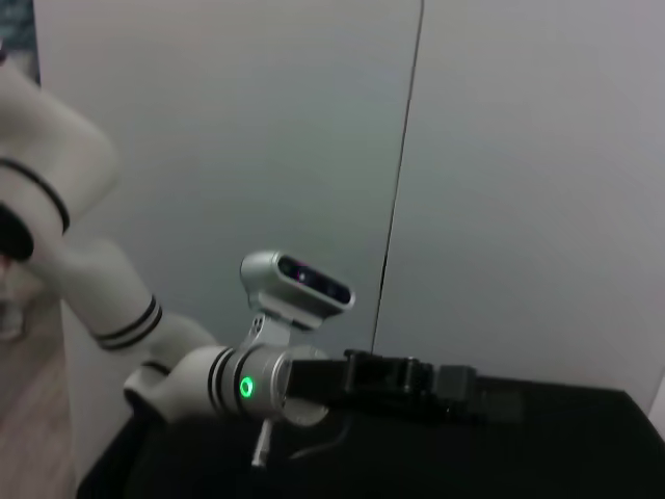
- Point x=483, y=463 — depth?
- 0.703 meters
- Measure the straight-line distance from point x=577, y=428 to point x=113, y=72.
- 0.678 meters
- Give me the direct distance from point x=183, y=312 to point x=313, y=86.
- 0.316 meters
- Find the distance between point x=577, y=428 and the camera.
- 0.777 meters
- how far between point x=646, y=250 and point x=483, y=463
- 0.309 meters
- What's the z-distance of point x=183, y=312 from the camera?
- 0.774 meters
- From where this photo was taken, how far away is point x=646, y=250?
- 0.735 meters
